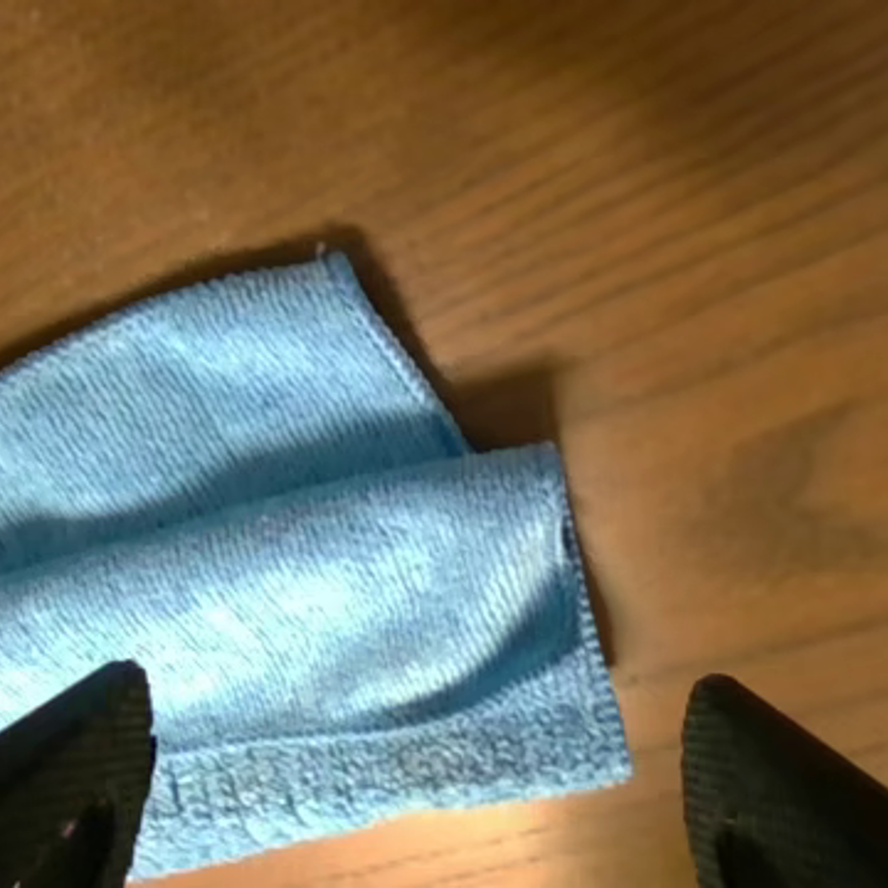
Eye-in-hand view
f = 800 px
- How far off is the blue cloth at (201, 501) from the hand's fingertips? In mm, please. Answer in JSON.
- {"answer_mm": 95}
